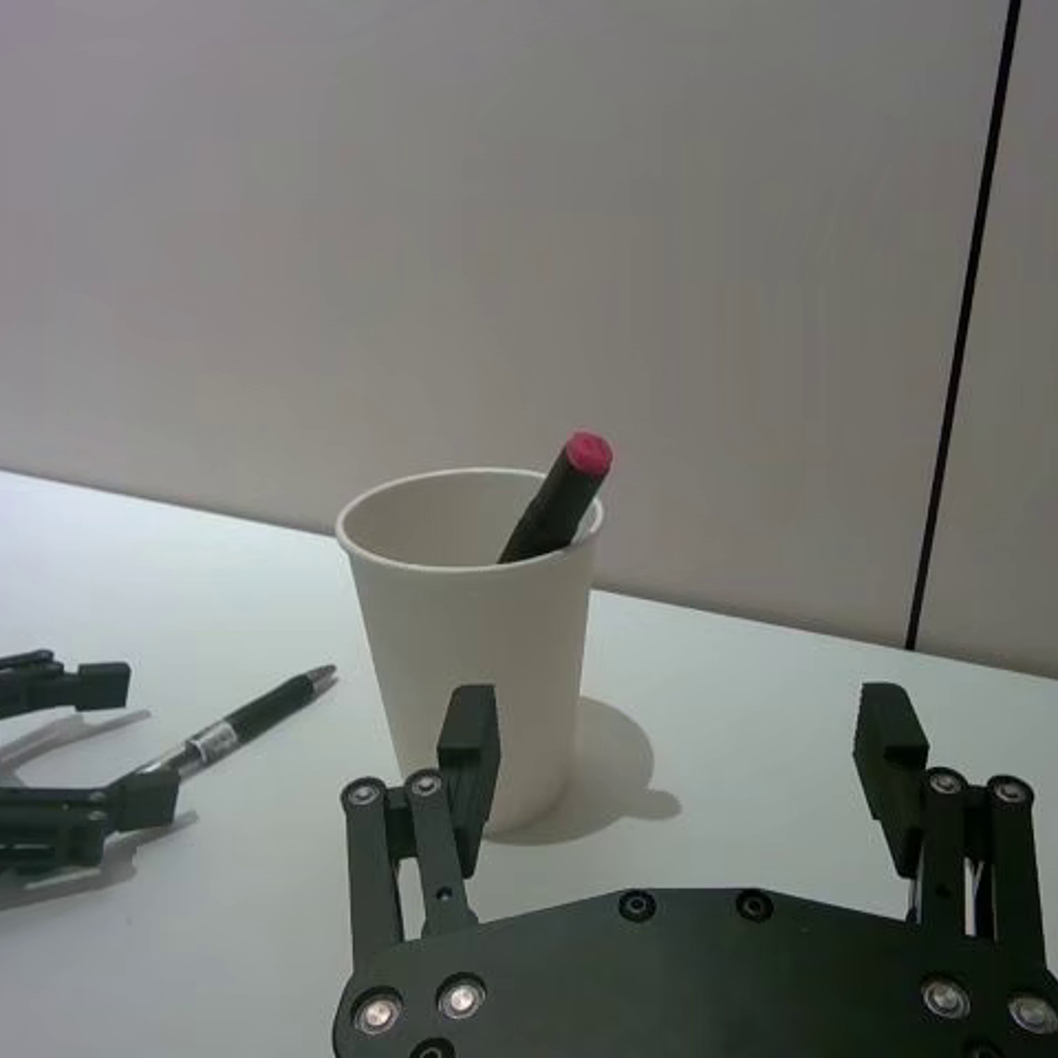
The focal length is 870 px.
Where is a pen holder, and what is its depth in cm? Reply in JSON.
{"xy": [455, 618], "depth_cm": 26.3}
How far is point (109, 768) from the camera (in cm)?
34.1
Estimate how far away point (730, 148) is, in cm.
37.6
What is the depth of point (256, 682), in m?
0.397
